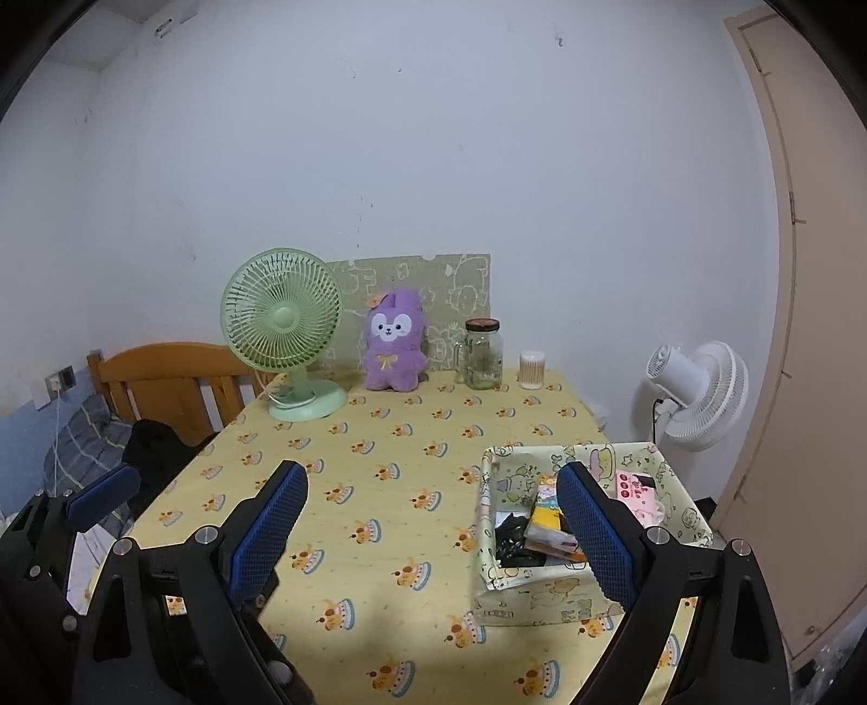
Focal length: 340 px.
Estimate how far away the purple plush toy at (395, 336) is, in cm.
76.2
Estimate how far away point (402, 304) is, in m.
0.725
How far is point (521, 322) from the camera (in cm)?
77.5
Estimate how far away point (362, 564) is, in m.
0.305
